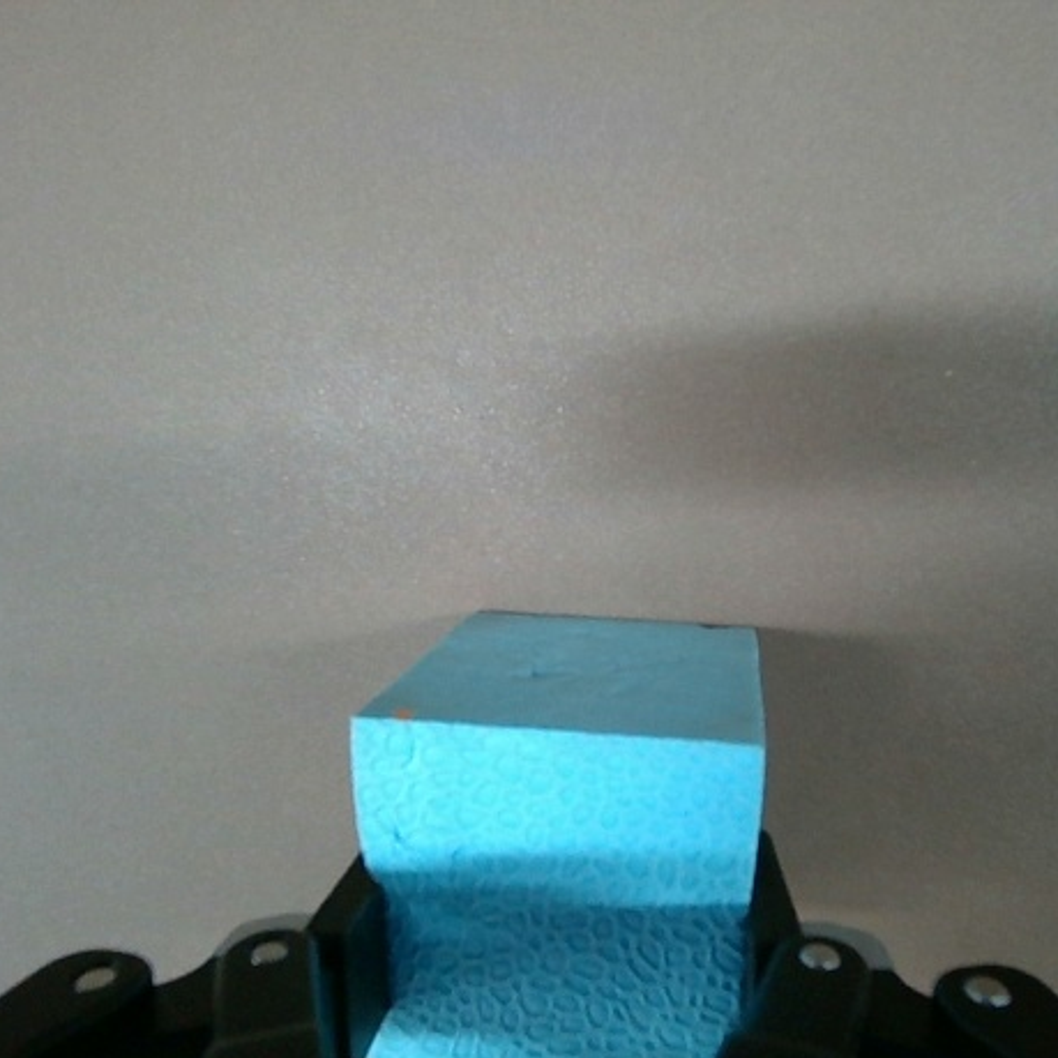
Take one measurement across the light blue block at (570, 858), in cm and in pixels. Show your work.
Physical span ≈ 5.9 cm
Opposite edges: (362, 846), (753, 870)
Span in pixels = √((753 - 362)² + (870 - 846)²) = 392 px
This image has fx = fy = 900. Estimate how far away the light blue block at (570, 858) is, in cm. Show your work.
Distance from the camera = focal length · physical span / span in pixels = 900 · 5.9 / 392 = 13.5 cm
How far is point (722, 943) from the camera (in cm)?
13.0
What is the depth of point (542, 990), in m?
0.135
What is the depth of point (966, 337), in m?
0.165
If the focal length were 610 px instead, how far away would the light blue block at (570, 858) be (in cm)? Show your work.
Distance from the camera = focal length · physical span / span in pixels = 610 · 5.9 / 392 = 9.2 cm
